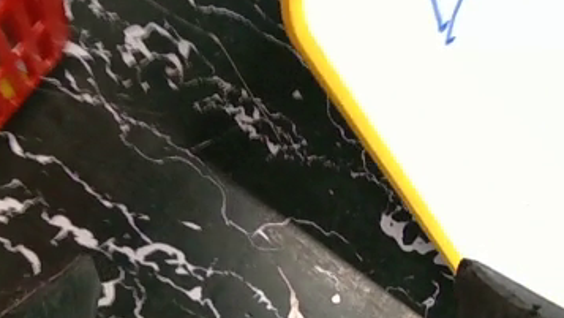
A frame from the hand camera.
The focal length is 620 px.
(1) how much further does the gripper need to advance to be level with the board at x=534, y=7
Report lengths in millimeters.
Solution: 150
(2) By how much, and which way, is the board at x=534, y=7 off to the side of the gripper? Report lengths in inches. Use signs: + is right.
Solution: 4.4
